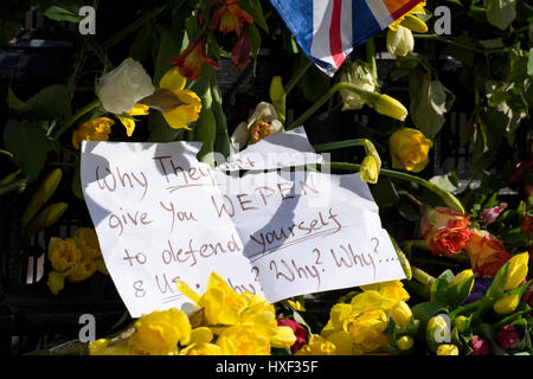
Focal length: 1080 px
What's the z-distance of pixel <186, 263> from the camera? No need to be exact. 969 mm
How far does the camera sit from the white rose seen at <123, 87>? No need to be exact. 947 mm
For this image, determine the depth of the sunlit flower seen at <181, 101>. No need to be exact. 971 mm
